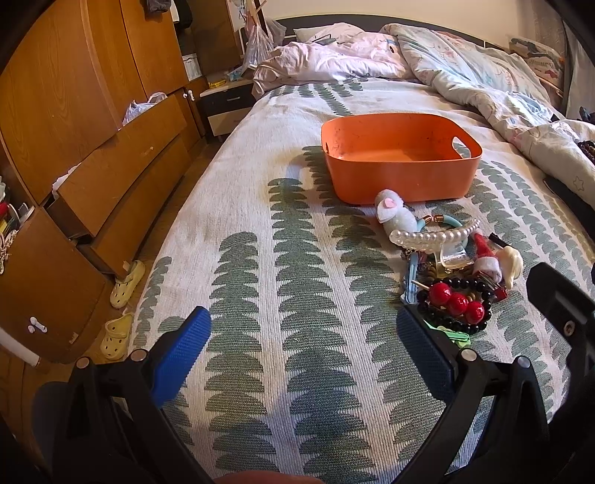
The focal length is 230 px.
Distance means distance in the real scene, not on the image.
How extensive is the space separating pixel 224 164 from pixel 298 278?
295 millimetres

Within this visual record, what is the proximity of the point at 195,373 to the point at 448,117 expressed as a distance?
66.9 cm

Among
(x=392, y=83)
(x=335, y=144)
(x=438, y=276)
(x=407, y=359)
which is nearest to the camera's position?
(x=407, y=359)

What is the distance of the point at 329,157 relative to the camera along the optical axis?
227 millimetres

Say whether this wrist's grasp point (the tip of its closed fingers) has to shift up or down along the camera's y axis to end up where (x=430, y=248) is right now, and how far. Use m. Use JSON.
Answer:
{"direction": "up", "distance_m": 0.029}

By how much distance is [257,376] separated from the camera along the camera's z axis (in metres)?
0.14

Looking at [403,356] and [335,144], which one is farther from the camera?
[335,144]

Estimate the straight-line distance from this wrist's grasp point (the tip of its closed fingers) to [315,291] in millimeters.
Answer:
64

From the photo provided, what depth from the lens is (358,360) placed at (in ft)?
0.48

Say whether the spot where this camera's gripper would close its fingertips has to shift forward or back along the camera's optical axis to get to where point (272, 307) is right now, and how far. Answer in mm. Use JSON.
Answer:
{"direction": "forward", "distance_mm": 54}

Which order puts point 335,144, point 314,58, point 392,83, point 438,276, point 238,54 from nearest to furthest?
1. point 438,276
2. point 335,144
3. point 392,83
4. point 314,58
5. point 238,54

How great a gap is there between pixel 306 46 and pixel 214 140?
3.544ft

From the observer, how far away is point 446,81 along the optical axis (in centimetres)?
54.6

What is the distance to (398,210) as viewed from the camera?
0.20 meters

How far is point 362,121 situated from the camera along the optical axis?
305 millimetres

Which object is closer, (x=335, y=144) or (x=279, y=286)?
(x=279, y=286)

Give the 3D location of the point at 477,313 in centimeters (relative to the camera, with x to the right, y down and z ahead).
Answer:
(14.2, 5.6, 13.6)

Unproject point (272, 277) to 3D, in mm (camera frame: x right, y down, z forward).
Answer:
(-24, 32, 206)

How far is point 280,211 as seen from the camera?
268 millimetres

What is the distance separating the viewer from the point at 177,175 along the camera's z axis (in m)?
1.06

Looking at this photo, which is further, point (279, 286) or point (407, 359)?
point (279, 286)

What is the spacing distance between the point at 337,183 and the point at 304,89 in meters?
0.69

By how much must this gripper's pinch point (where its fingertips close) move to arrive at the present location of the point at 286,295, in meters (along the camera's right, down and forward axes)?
(-0.010, 0.010, 0.061)

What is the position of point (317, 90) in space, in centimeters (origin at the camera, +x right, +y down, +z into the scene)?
(6.7, -54.1, 69.0)

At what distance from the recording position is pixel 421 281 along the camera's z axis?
0.611ft

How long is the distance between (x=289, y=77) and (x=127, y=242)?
0.96 meters

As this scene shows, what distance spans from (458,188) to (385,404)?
0.791 ft
